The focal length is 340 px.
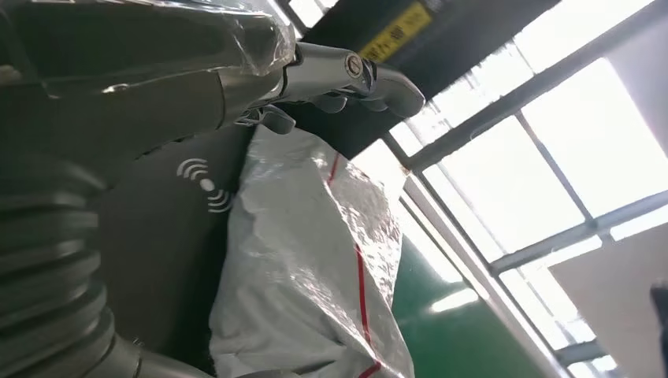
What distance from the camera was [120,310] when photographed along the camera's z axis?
19.9 cm
